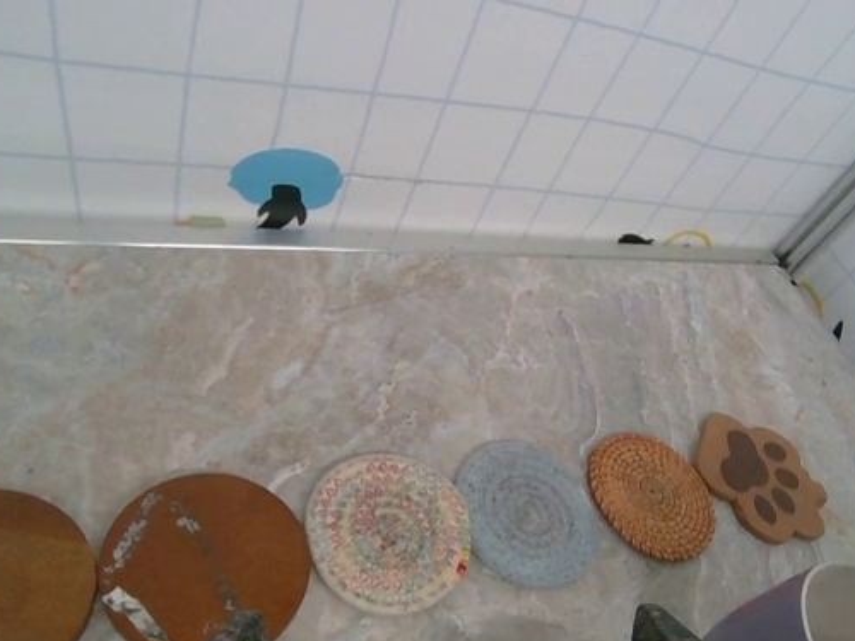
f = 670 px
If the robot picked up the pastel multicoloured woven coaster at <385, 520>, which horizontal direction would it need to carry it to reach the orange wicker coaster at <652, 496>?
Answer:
right
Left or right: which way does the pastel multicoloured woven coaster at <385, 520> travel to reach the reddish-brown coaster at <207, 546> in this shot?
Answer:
left
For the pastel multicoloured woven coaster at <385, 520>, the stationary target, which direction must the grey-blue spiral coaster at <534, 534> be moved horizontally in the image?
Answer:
left
